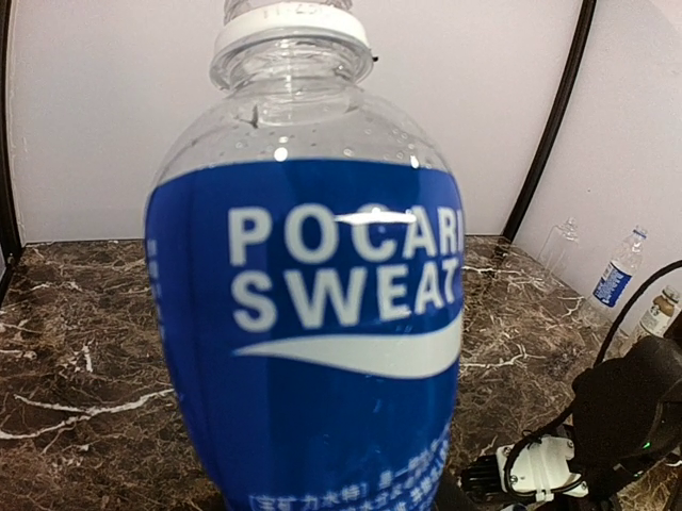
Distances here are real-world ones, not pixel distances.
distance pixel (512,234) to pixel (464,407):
76.3 centimetres.
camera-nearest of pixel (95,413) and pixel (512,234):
Pixel (95,413).
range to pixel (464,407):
38.7 centimetres.
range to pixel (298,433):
4.6 centimetres.
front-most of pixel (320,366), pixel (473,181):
Pixel (320,366).
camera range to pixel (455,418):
36.9 centimetres.
